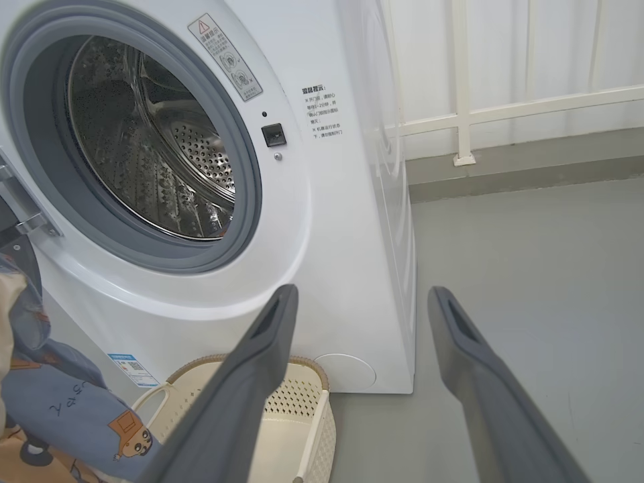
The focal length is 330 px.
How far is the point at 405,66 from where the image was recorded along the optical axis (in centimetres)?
94.7

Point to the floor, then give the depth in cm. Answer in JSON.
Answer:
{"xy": [594, 268], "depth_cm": 62.3}

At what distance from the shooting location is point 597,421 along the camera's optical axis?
1.352ft

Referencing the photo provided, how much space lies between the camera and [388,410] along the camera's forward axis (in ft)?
1.727

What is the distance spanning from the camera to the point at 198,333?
0.549 metres

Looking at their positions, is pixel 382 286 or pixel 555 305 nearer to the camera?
pixel 382 286

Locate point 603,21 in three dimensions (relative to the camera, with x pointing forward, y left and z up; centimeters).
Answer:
(77.3, -75.0, 59.2)

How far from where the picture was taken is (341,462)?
48.3cm

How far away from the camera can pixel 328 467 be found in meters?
0.441

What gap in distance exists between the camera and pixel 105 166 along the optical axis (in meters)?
0.591

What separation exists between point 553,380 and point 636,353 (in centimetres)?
14.3

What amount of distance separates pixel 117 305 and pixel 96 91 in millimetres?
378

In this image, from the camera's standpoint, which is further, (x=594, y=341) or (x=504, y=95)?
(x=504, y=95)

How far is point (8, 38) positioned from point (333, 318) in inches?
19.22

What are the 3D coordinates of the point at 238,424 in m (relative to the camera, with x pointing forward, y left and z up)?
(0.058, 0.014, -0.032)

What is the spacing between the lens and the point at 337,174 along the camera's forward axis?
1.107 ft

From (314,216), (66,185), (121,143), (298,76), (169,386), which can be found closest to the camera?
(298,76)

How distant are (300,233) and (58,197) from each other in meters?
0.353
